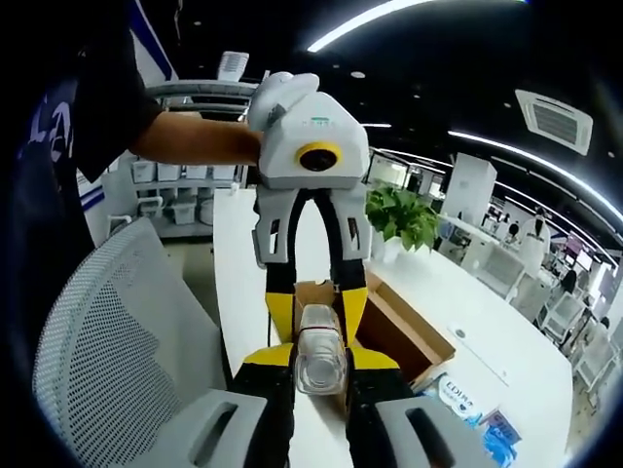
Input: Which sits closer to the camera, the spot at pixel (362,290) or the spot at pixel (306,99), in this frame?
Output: the spot at pixel (306,99)
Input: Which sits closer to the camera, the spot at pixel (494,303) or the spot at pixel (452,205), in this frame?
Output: the spot at pixel (494,303)
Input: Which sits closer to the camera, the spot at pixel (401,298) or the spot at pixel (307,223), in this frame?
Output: the spot at pixel (401,298)
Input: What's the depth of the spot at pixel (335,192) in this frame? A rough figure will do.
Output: 16 cm
